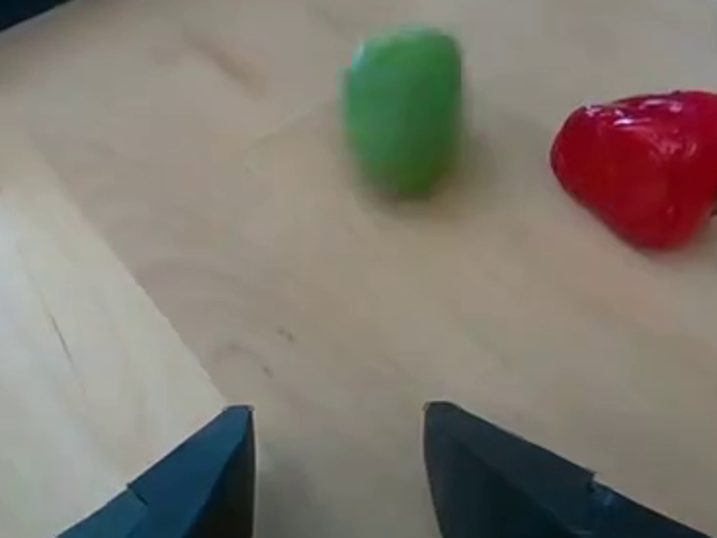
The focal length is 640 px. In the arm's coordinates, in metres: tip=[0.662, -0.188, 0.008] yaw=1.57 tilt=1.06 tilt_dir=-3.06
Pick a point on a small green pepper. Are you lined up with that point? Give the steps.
Small green pepper: at (401, 79)
Where the gripper would land if lowered straight down: (339, 457)
Offset right in the image ≈ 0.021 m
Offset up in the image ≈ 0.072 m
Image right, in the arm's axes = (cos(yaw), sin(yaw)) = (cos(1.57), sin(1.57)) = (0.001, 1.000)
Image up, in the arm's axes = (-sin(yaw), cos(yaw)) = (-1.000, 0.001)
Move = offset right * image right + offset up * image up = 0.021 * (0.001, 1.000) + 0.072 * (-1.000, 0.001) = (-0.072, 0.021) m
Target = tip + move = (0.662, -0.188) + (-0.072, 0.021) = (0.590, -0.167) m
Length of the move = sqrt((-0.072)^2 + 0.021^2) = 0.075 m
Lined up (within 0.02 m)? 0.075 >= 0.02, so no
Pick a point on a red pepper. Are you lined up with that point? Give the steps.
Red pepper: at (653, 151)
Where the gripper would land if lowered straight down: (339, 457)
Offset right in the image ≈ 0.066 m
Offset up in the image ≈ 0.048 m
Image right, in the arm's axes = (cos(yaw), sin(yaw)) = (cos(1.57), sin(1.57)) = (0.001, 1.000)
Image up, in the arm's axes = (-sin(yaw), cos(yaw)) = (-1.000, 0.001)
Move = offset right * image right + offset up * image up = 0.066 * (0.001, 1.000) + 0.048 * (-1.000, 0.001) = (-0.048, 0.066) m
Target = tip + move = (0.662, -0.188) + (-0.048, 0.066) = (0.614, -0.122) m
Length of the move = sqrt((-0.048)^2 + 0.066^2) = 0.082 m
Lined up (within 0.02 m)? 0.082 >= 0.02, so no
